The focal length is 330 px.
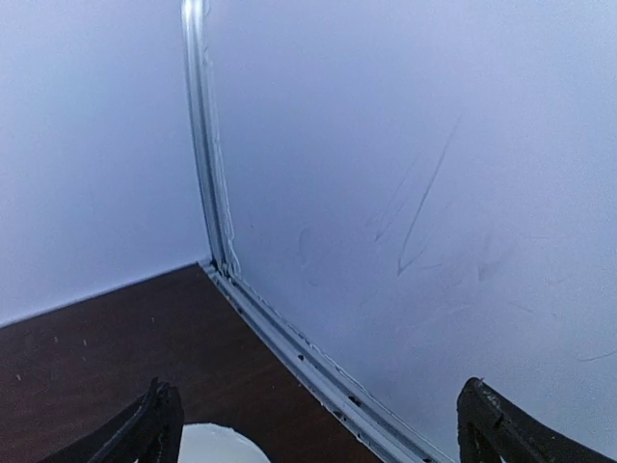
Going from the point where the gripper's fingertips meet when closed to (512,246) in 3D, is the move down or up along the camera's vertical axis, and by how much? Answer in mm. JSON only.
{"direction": "up", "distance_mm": 44}

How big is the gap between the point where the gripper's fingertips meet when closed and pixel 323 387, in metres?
0.254

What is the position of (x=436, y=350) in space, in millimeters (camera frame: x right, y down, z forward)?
(102, 100, 246)

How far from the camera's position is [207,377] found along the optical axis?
0.314 m

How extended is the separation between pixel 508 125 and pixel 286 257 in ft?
1.015

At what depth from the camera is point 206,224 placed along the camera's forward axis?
0.587 meters

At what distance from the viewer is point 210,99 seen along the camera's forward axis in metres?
0.491

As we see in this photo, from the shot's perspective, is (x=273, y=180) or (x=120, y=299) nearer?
(x=273, y=180)

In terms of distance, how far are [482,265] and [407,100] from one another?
12.3 centimetres

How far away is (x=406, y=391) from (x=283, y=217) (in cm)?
24.2

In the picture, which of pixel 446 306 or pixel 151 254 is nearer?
pixel 446 306

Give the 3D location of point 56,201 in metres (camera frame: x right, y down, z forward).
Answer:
(-0.414, -0.046, 0.414)

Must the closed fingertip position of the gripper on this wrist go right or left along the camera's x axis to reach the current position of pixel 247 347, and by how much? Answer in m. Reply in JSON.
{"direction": "left", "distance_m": 0.078}

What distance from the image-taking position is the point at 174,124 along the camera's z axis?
508 mm

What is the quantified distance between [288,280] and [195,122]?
12.31 inches

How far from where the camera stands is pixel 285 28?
0.964 ft

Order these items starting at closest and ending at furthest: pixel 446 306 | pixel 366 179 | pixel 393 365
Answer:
pixel 446 306 → pixel 366 179 → pixel 393 365

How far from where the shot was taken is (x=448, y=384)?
24.0 cm

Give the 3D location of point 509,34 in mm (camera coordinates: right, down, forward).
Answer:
(108, -108, 136)

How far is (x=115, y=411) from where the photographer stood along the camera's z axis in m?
0.257

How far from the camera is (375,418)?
0.288m

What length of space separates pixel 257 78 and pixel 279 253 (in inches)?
8.85

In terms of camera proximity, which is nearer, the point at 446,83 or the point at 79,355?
the point at 446,83

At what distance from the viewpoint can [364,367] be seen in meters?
0.332

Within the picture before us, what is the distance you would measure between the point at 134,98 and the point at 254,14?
0.255m

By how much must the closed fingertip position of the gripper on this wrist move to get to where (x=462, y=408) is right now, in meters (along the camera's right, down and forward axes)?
(0.047, 0.004, -0.003)

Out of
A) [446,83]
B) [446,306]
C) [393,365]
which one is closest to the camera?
[446,83]
